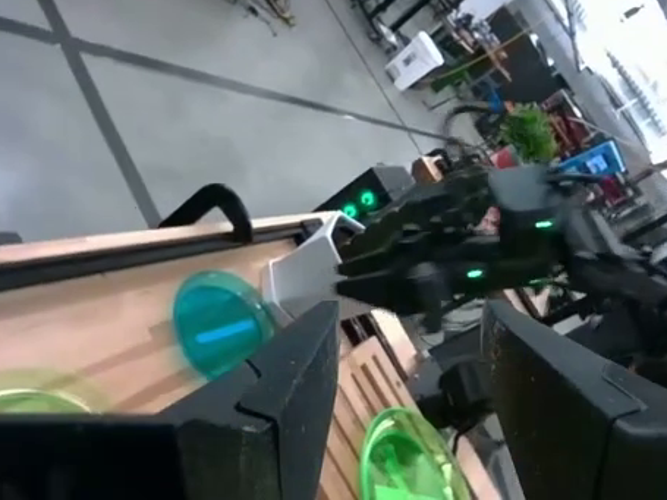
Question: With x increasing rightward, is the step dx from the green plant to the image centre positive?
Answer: no

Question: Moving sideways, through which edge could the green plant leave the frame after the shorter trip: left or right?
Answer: right

